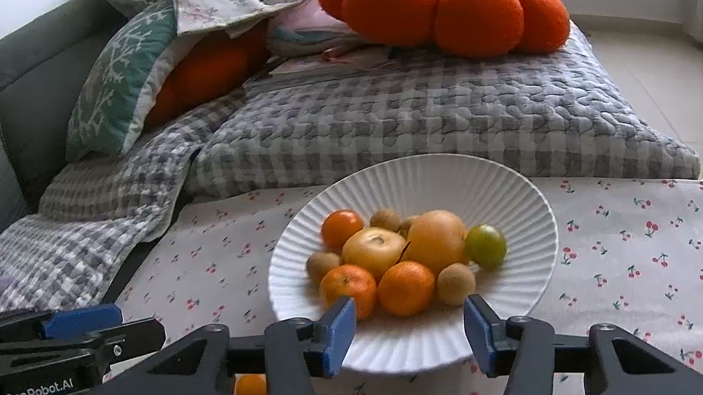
To bring the green pillow at (126, 78) to the green tomato at (485, 244), should the robot move it toward the left or the right side of the image?
1. right
2. left
-> 1. right
To reach the green tomato at (485, 244), does the orange plush cushion at (221, 62) need to go left or right, judging by the image?
1. right
2. left
-> 1. right
In this photo, with respect to the white ribbed plate at (479, 191), does the orange plush cushion at (221, 62) appear left or right?
1. right
2. left
-> 2. left
Given a maximum jaw aperture of 7 cm, is the green tomato at (485, 244) narrow enough to be grasped between the jaws?
1. Yes
2. No
-> 1. Yes
